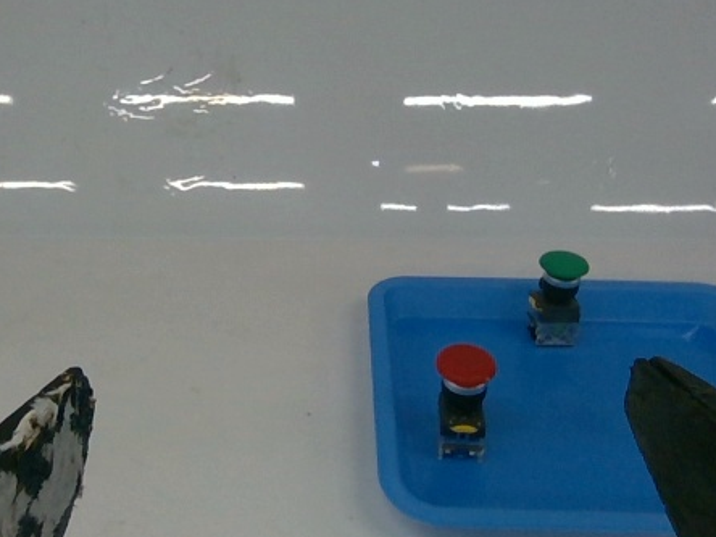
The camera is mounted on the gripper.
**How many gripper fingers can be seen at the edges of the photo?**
There are two gripper fingers.

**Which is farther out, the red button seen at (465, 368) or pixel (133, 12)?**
pixel (133, 12)

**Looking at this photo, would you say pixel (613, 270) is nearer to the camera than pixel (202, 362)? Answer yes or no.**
no

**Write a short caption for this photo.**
Push-button switches in a blue tray

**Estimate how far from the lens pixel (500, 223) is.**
roughly 0.744 meters

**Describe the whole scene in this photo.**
A blue tray sits on a pale surface, holding two push-button switches, one with a red cap and one with a green cap. Dark gripper fingers reach in from the left and right edges. Behind the tray is a shiny grey surface with bright streaks of reflected light.

